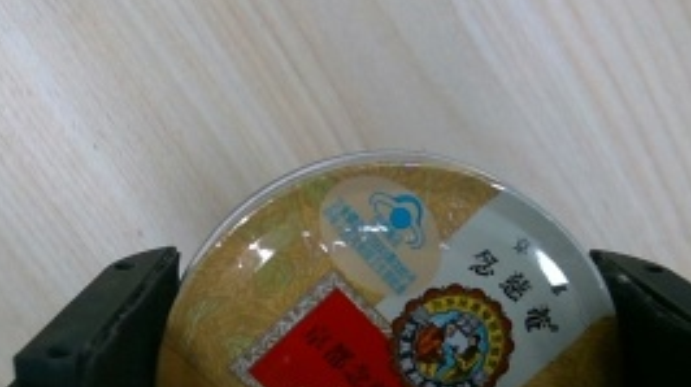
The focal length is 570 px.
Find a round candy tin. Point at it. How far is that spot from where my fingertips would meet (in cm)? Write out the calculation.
Where the fingertips would meet: pixel (376, 281), depth ≈ 11.2 cm
Round candy tin: pixel (388, 385), depth ≈ 7.2 cm
Ahead = object depth - fingertip depth = 7.2 - 11.2 = -4.0 cm
Right of the fingertips ≈ -0.2 cm
Down from the fingertips ≈ 1.1 cm
Distance = √(ahead² + right² + down²) = √((-4.0)² + (-0.2)² + 1.1²) = 4.2 cm
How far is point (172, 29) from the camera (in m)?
0.15
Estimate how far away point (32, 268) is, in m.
0.15
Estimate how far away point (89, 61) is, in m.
0.14
